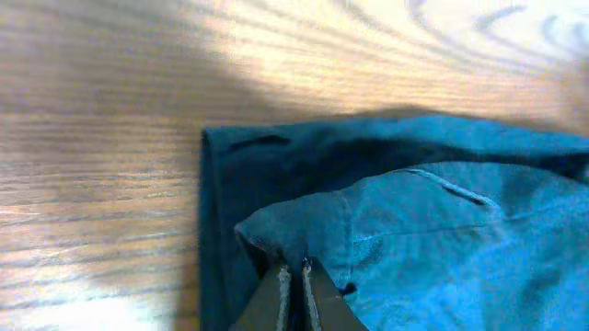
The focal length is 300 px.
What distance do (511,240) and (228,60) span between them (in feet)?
0.996

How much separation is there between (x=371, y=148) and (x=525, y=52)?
0.283 metres

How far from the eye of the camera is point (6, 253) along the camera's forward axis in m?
0.141

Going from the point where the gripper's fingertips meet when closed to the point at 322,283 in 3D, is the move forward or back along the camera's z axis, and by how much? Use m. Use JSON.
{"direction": "back", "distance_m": 0.023}

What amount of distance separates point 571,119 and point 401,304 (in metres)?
0.370

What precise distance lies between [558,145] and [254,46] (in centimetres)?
36.7

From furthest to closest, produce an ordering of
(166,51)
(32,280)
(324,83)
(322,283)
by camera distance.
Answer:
1. (324,83)
2. (166,51)
3. (32,280)
4. (322,283)

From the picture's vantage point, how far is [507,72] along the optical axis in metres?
0.341

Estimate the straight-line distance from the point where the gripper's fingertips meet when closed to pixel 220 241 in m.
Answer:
0.098

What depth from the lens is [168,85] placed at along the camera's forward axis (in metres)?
0.180

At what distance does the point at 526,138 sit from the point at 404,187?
195 mm

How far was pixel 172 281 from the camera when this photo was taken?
170 mm

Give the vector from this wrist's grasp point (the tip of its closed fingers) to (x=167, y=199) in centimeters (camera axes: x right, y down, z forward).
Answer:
(-7.4, -1.4, 7.8)

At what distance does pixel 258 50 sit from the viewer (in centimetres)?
20.8

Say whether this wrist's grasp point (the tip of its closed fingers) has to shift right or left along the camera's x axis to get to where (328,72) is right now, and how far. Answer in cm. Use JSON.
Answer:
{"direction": "right", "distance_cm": 2.5}

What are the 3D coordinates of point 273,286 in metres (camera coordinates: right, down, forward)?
(-0.005, 0.029, 0.071)

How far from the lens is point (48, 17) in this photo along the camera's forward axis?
0.514 ft

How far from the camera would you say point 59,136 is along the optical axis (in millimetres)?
154

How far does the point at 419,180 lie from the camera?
0.245m

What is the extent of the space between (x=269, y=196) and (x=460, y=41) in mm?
265

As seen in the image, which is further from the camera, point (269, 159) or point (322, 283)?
point (269, 159)

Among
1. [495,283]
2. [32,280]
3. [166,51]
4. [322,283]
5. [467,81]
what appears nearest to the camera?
[322,283]

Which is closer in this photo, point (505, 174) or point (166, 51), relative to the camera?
point (166, 51)

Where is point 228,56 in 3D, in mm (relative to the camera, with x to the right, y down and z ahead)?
(-45, -73, 198)

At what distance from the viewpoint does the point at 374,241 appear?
217 millimetres

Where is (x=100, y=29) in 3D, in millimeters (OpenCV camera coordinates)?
(-110, -77, 167)

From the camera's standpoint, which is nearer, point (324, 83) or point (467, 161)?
point (324, 83)
